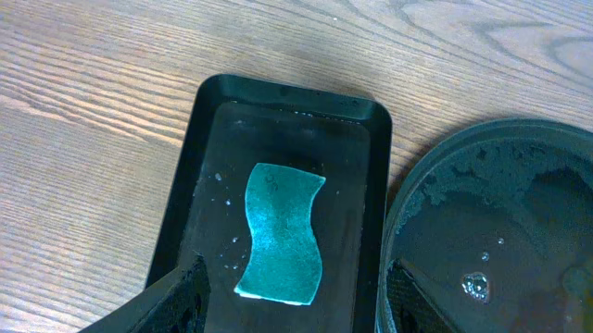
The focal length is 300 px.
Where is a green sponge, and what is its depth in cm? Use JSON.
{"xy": [281, 278], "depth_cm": 24.8}
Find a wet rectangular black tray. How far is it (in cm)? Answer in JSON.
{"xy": [318, 132], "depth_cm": 31.9}
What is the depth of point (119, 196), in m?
0.289
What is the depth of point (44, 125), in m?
0.302
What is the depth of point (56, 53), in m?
0.324
